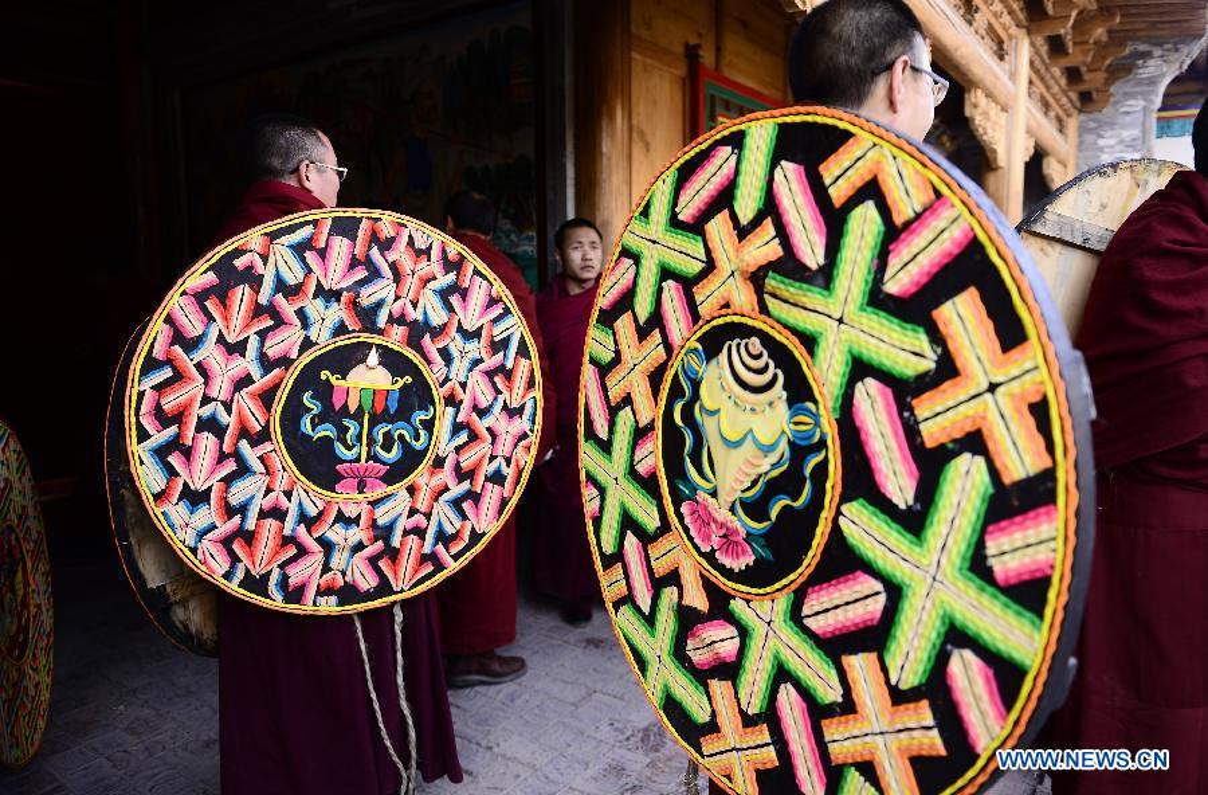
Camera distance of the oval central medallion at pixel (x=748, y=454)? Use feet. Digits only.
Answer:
4.6
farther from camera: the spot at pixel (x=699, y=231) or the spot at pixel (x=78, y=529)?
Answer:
spot at pixel (x=78, y=529)
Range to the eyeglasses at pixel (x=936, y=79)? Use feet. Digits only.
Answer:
5.3
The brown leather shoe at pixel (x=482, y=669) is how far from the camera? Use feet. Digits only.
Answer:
11.0
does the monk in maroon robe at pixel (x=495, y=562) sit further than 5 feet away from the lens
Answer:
yes
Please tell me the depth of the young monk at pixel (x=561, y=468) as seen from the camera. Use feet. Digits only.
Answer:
13.2
